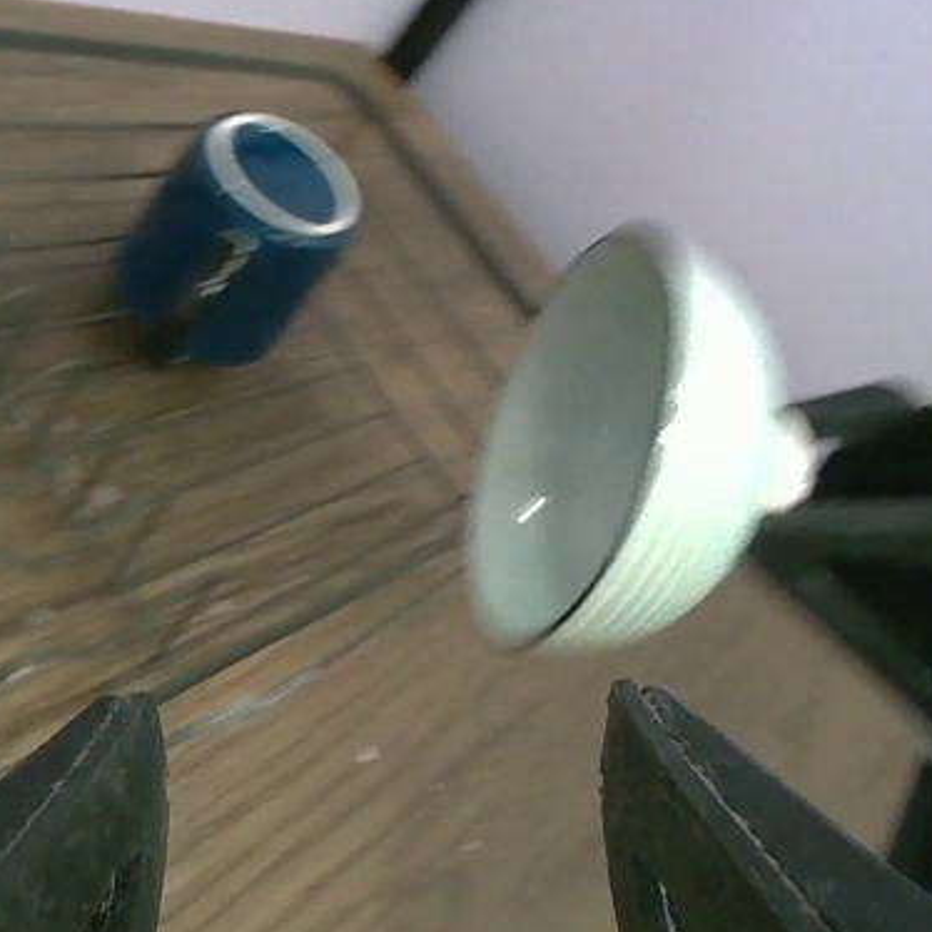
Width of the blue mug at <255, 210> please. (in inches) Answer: 3.1
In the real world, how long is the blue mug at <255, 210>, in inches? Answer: 4.9
